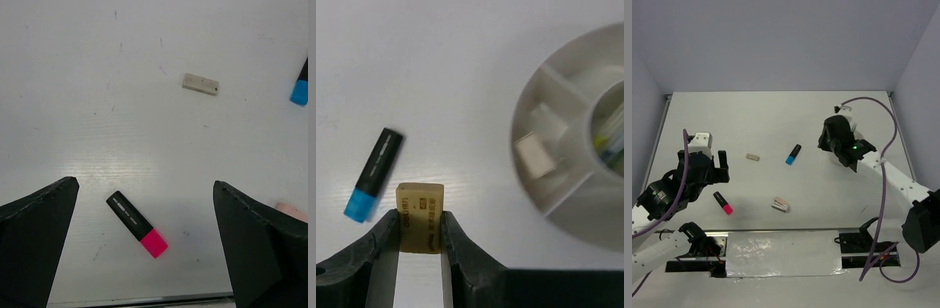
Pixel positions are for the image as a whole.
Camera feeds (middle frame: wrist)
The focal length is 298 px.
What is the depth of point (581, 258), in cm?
27.4
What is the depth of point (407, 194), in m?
0.135
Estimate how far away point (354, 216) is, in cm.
31.8
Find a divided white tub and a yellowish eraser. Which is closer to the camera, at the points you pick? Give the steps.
Divided white tub: pixel (580, 206), depth ~ 25.1 cm
Yellowish eraser: pixel (419, 216), depth ~ 13.8 cm
Compare the depths: 13.8 < 25.1
Closer to the camera: yellowish eraser
